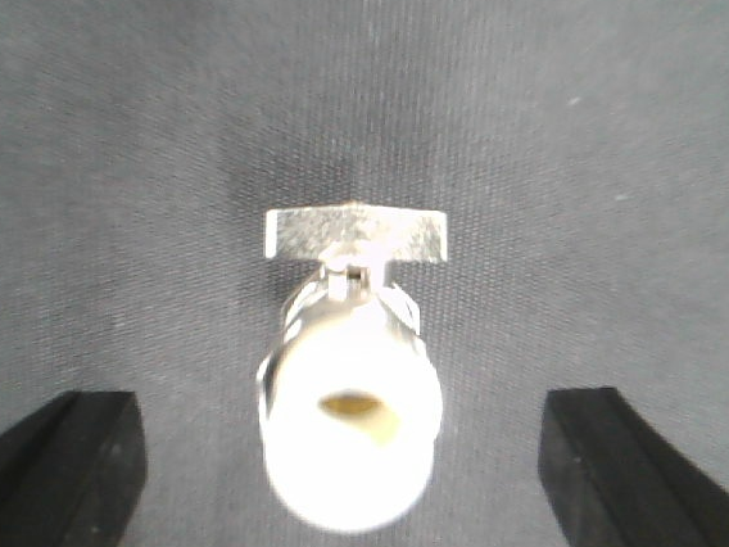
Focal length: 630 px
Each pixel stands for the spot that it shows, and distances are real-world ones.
Input: The spot at (x=461, y=353) and the spot at (x=623, y=159): distance? Reply in plain English.
Output: The 3D distance between the spot at (x=461, y=353) and the spot at (x=623, y=159) comes to 8.2 centimeters.
Input: Which object has the greater depth, the spot at (x=605, y=534) or the spot at (x=461, y=353)? Reply in plain English.
Output: Of the spot at (x=605, y=534) and the spot at (x=461, y=353), the one sitting further away is the spot at (x=461, y=353).
Input: Along the viewing direction, how far away is the spot at (x=487, y=32)? Reply in plain English.
Output: The depth of the spot at (x=487, y=32) is 19.6 centimeters.
Input: Depth to the spot at (x=108, y=256), please. Reply in plain English.
Output: Along the camera's viewing axis, the spot at (x=108, y=256) is 21.2 centimeters out.
Input: Is the spot at (x=166, y=125) more than 47 centimeters from where the picture was taken? Yes or no?
Output: No
Input: From the spot at (x=605, y=534), how far is the spot at (x=8, y=247)? Reply in plain English.
Output: From the spot at (x=605, y=534) to the spot at (x=8, y=247) it is 20.1 centimeters.
Input: What's the z-distance of the spot at (x=8, y=247) from the camera? Reply in plain English.
Output: Along the camera's viewing axis, the spot at (x=8, y=247) is 21.0 centimeters out.
